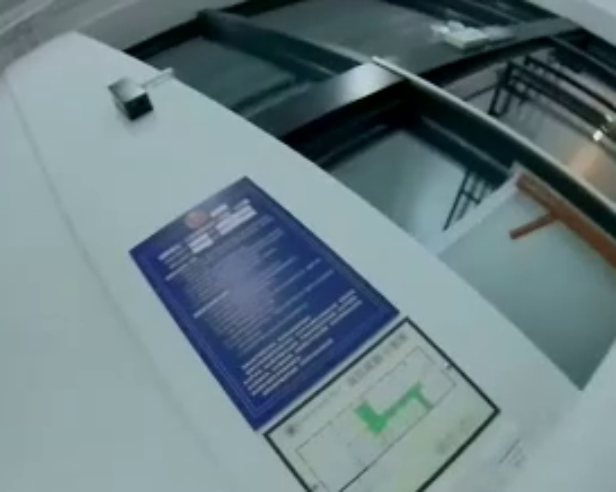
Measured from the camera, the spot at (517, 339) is 50.9 cm away.
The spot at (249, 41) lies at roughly 231.7 cm from the camera.
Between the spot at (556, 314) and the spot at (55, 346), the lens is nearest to the spot at (55, 346).
